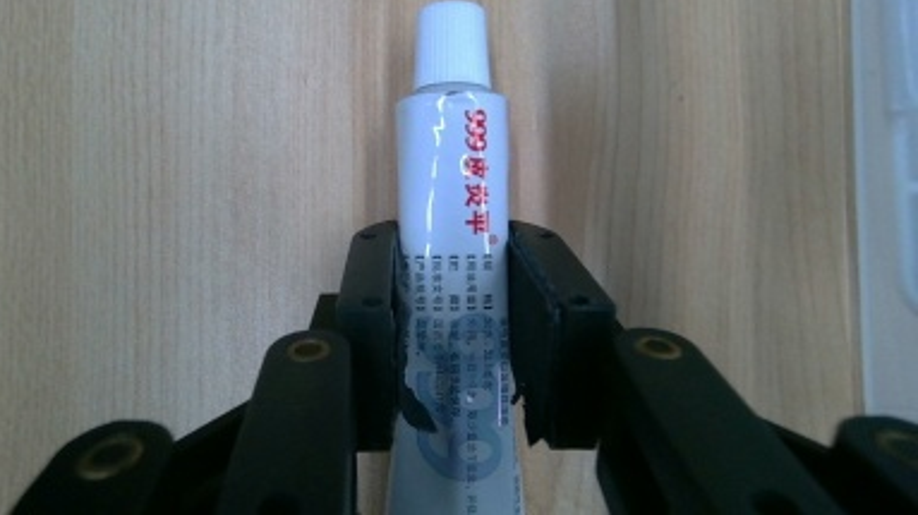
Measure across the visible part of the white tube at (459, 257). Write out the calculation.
True span: about 1.7 cm
Edge pixels: (399, 257), (506, 257)
Apparent span = 506 - 399 = 107 px
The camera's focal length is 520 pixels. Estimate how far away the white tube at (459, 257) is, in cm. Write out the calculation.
Depth = focal length * true span / apparent span = 520 * 1.7 / 107 = 8.3 cm
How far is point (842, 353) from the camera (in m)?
0.110
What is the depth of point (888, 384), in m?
0.110
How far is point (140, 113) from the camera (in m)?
0.113
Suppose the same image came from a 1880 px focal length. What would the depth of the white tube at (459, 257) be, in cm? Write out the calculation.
Depth = focal length * true span / apparent span = 1880 * 1.7 / 107 = 29.9 cm
